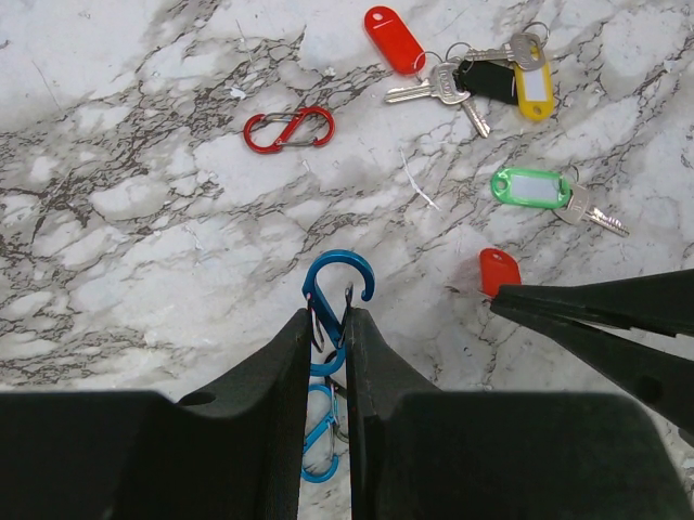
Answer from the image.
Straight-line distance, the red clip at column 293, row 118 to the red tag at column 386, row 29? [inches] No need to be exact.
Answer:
It's about 3 inches.
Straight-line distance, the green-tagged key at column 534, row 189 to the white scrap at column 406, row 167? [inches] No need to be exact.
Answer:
It's about 3 inches.
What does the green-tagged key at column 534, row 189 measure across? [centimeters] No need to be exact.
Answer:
Probably around 2 centimeters.
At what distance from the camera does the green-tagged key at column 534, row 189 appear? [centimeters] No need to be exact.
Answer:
26 centimeters.
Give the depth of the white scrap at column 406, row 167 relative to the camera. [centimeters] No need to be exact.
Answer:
Estimated at 25 centimeters.
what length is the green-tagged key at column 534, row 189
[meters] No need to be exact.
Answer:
That's around 0.05 meters.
